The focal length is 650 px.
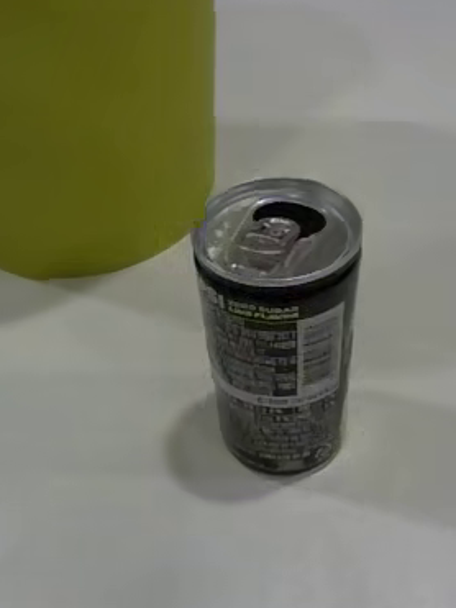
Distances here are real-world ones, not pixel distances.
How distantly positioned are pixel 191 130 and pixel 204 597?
0.225 meters

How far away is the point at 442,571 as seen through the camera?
21.8 cm

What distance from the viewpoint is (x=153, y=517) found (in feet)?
0.792

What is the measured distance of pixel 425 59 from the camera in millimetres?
502

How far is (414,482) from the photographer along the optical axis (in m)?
0.245

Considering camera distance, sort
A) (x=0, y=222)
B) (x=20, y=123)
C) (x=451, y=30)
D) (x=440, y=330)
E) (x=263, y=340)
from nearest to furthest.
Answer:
(x=263, y=340) → (x=20, y=123) → (x=440, y=330) → (x=0, y=222) → (x=451, y=30)

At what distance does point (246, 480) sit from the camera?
0.250 m

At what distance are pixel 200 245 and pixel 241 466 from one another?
102 mm

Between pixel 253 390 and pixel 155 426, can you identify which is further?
pixel 155 426

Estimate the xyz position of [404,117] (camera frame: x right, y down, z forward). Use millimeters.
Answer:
(120, -127, 444)

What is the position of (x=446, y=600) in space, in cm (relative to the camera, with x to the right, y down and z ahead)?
(7.3, 9.9, 21.1)

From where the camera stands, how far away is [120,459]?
26.2 centimetres

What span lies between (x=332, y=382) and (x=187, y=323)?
4.56 inches

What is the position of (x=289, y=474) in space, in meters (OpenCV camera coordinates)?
(0.024, 0.066, 0.247)

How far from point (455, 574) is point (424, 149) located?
277 millimetres

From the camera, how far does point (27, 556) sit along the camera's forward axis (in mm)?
232

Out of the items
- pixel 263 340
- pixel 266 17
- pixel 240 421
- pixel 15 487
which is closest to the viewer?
pixel 263 340

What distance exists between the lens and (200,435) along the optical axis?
268mm

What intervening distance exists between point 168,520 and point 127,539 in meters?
0.017

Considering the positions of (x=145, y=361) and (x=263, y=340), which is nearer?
(x=263, y=340)

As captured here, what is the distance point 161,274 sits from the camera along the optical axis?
34.7 centimetres

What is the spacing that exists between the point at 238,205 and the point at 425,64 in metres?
0.357
